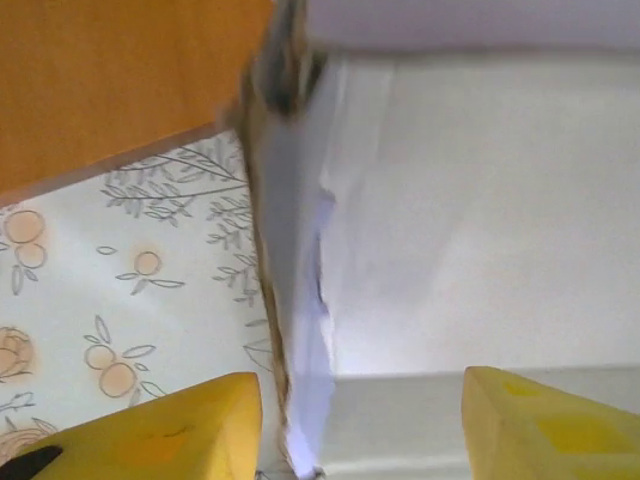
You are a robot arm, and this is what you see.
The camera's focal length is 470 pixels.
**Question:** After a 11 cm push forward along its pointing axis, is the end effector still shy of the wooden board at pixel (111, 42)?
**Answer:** no

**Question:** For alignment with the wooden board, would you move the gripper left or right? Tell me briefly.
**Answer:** Left, I think.

